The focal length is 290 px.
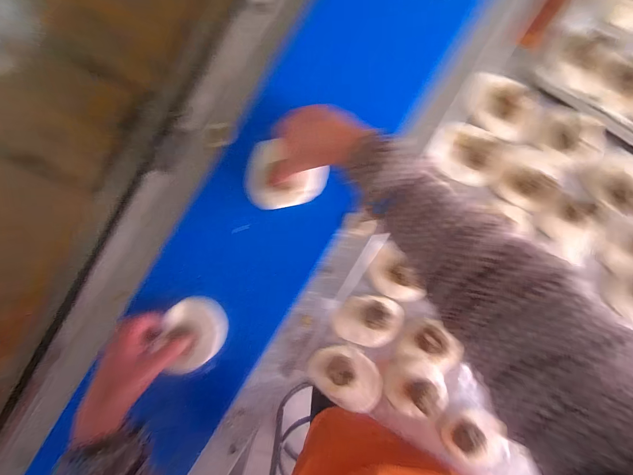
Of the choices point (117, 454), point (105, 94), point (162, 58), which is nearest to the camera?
point (117, 454)

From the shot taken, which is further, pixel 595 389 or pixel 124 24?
pixel 124 24

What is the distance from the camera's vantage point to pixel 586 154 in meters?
0.434

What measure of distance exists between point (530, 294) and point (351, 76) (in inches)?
15.83

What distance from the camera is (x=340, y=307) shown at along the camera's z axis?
41.8 centimetres

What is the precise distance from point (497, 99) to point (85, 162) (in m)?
1.655

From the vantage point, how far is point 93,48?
1129mm

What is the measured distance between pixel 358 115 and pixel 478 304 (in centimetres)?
36.5

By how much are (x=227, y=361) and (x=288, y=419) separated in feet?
2.794

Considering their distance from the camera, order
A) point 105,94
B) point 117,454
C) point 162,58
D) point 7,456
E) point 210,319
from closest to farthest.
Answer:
point 117,454
point 210,319
point 7,456
point 162,58
point 105,94

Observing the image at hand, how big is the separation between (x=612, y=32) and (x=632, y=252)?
0.317 meters

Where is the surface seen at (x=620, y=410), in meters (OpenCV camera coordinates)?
(0.155, 0.088, 0.147)

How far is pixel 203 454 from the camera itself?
1.347 ft

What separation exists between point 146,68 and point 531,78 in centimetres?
133.7

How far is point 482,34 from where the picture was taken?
0.410 metres

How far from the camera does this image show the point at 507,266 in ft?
0.688

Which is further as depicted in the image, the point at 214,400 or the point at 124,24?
the point at 124,24

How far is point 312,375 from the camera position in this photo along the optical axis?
0.435 m

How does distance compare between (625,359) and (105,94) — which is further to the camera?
(105,94)

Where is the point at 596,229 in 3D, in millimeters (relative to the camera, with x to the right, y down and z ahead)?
(417, -12, 432)

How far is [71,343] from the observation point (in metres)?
0.827

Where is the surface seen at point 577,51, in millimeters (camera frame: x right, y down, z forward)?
(376, -267, 418)

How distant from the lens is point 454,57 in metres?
0.393
